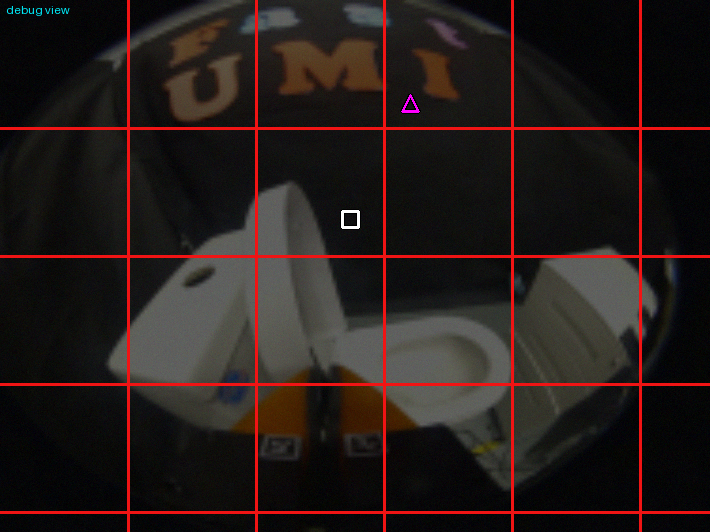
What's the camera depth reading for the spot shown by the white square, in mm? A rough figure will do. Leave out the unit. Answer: 1019
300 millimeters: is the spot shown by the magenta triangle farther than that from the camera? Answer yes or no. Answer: Yes
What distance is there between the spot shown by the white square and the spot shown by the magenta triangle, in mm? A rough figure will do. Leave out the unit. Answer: 639
